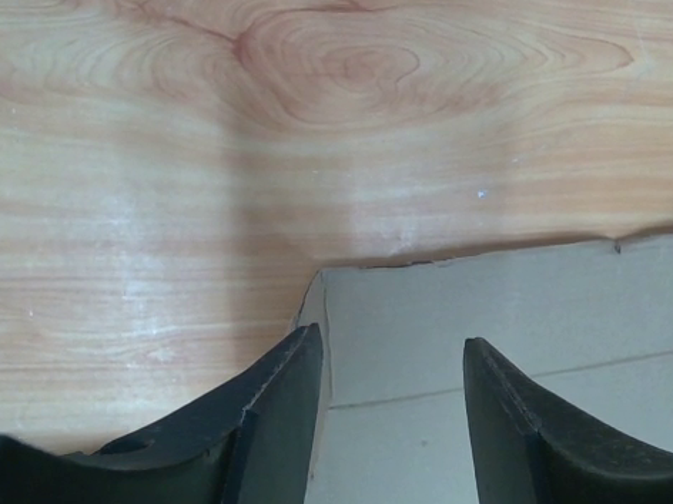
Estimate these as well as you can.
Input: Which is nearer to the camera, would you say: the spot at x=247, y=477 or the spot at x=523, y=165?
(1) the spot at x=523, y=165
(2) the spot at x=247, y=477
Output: (2) the spot at x=247, y=477
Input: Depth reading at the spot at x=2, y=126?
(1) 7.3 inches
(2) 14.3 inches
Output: (1) 7.3 inches
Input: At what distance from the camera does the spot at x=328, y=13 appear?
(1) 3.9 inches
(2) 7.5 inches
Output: (2) 7.5 inches
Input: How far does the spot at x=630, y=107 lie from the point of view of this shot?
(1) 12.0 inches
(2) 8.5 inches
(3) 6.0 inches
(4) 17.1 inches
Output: (2) 8.5 inches
